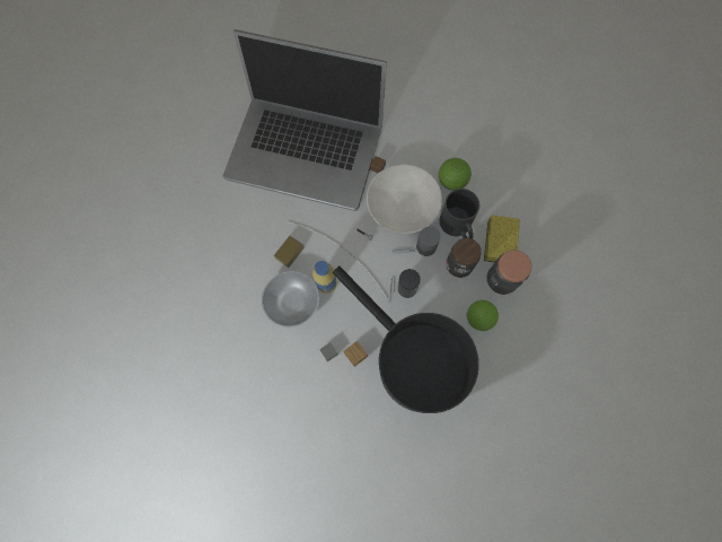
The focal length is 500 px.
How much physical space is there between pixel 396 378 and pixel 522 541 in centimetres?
40.5

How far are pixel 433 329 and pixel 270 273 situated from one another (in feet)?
1.315

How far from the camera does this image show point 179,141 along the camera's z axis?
1289 mm

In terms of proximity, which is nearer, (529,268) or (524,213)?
(529,268)

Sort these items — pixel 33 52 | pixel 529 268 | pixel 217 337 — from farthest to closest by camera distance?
1. pixel 33 52
2. pixel 217 337
3. pixel 529 268

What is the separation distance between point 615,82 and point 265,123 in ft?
3.002

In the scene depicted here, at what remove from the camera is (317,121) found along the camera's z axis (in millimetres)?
1283

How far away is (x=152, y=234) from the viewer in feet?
3.994

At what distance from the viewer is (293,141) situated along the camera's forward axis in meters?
1.267

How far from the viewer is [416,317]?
1057 millimetres

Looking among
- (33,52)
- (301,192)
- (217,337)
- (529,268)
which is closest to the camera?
(529,268)

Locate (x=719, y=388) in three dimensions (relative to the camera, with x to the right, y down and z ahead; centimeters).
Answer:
(77.4, 25.5, 108.6)

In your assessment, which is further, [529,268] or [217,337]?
[217,337]

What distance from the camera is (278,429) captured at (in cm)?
108.2

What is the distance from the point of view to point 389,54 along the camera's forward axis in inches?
53.19

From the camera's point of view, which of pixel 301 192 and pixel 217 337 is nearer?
pixel 217 337

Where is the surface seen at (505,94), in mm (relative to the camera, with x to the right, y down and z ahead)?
(377, -460, 1308)

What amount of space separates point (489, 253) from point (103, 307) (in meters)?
0.901

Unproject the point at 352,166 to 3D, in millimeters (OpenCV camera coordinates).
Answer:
(-21, -259, 1244)

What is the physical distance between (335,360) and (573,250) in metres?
0.614

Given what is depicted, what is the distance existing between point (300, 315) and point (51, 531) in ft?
2.202

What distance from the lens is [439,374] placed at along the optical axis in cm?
110.4

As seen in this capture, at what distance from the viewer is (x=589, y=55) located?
52.60 inches
